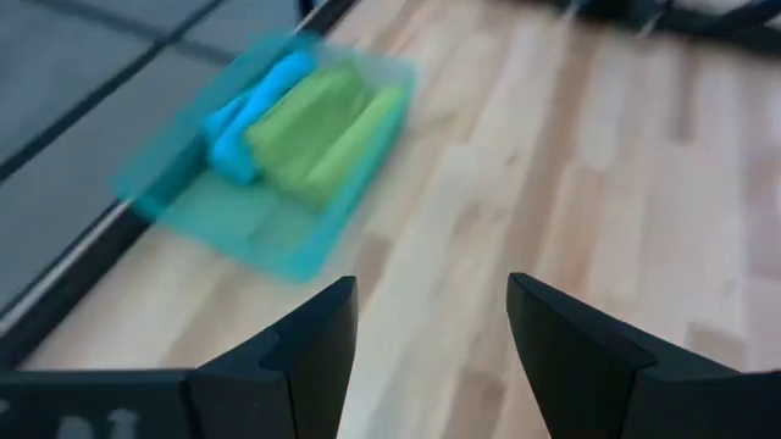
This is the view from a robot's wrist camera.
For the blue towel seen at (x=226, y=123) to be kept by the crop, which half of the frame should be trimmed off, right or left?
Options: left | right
right
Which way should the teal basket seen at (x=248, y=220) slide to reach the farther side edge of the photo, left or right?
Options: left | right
right
